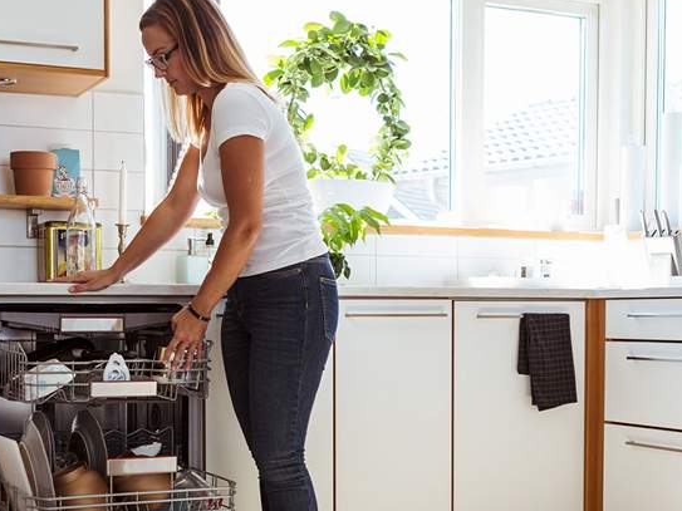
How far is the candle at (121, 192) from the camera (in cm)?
308.0
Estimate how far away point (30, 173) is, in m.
2.971
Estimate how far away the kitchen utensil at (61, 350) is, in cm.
260.1
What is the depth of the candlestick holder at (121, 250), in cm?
307.4
